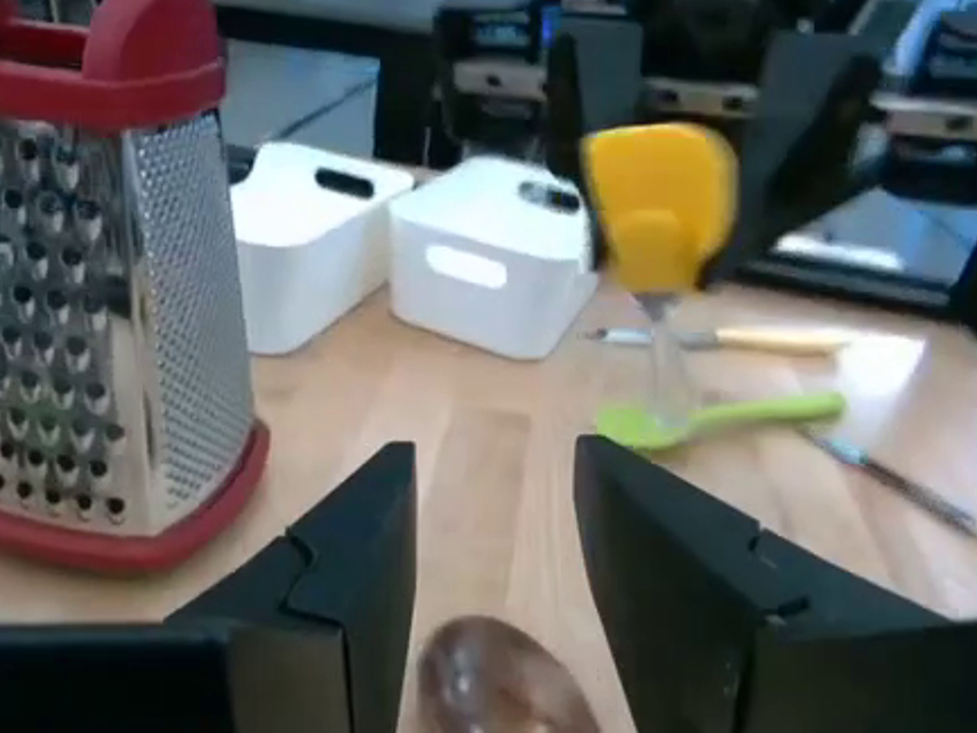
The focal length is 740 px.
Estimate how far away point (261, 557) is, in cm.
7.0
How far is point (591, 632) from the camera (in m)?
0.31
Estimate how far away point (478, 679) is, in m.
0.26
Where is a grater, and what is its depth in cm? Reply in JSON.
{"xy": [87, 453], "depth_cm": 27.3}
